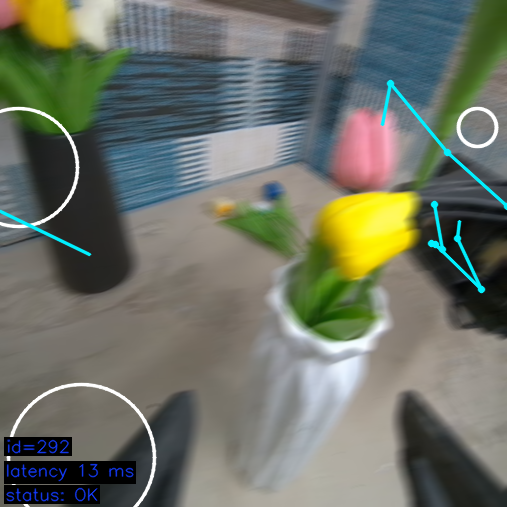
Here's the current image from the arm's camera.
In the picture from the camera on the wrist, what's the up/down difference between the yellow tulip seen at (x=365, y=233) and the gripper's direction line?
Move 4.0 cm up.
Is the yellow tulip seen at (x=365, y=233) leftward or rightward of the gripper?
Right, no doubt.
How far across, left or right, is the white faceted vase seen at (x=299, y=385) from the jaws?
Estimate: 0.5 cm to the right.
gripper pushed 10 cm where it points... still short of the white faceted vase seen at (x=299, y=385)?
no
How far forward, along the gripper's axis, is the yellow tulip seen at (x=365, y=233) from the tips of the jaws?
Still 4.5 cm.
